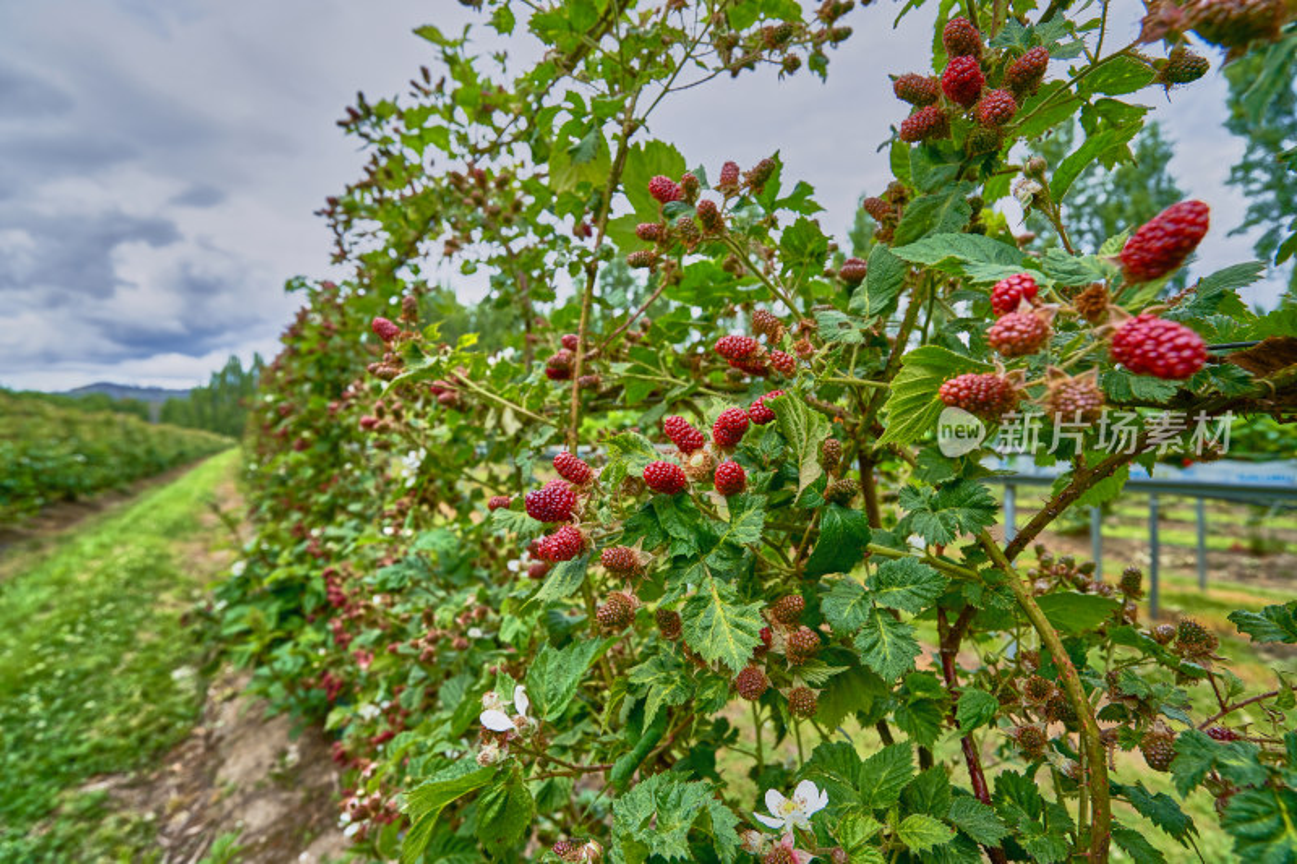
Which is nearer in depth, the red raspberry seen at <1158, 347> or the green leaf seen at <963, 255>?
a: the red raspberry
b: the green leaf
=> a
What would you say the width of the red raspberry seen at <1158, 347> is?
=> 0.7 inches.
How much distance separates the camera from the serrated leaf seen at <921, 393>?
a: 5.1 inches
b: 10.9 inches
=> b
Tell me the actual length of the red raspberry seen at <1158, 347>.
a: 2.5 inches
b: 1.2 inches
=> b
